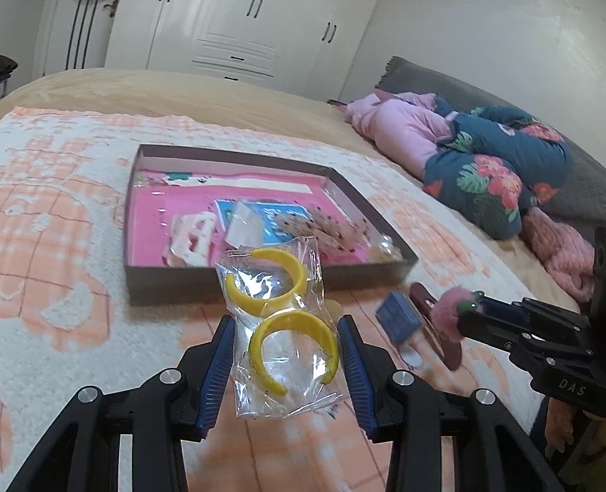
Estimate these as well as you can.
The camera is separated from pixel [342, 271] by 25.5 cm.
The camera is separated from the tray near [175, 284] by 18.3 cm.
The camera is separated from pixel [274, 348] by 10.7 cm.
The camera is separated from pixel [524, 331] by 13.3 cm.
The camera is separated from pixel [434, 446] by 4.9 cm.
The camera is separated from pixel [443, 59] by 169.0 cm.
